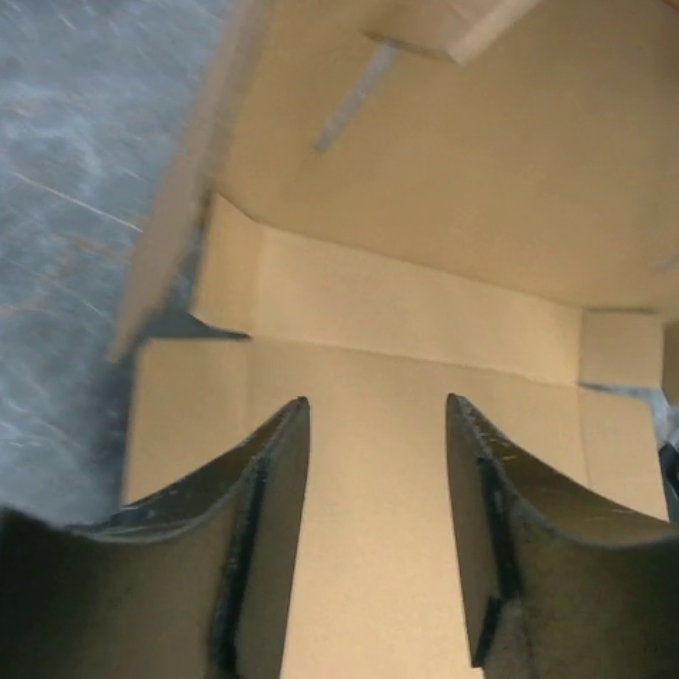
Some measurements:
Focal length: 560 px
how far is the plain brown paper box located at [514, 236] away from the gripper tips
=> 21.0 centimetres.
